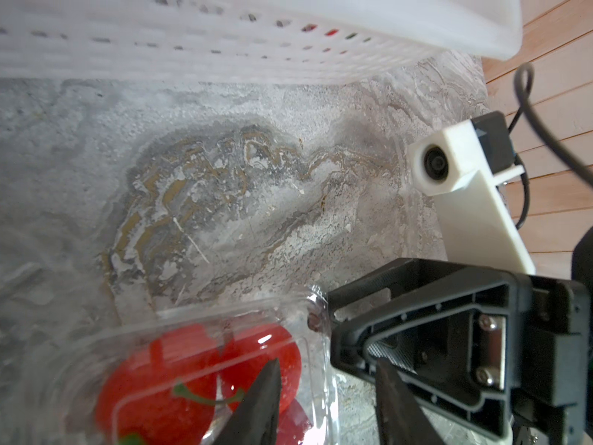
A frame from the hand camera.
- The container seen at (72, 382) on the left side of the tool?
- Yes
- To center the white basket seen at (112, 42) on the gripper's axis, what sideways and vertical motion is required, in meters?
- 0.062 m left, then 0.100 m up
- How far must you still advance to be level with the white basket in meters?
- 0.025 m
